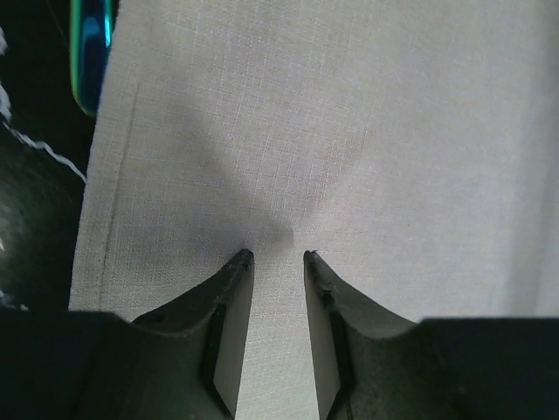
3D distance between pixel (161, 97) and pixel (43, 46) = 34 mm
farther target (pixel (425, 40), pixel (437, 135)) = pixel (437, 135)
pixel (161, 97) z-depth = 114 mm
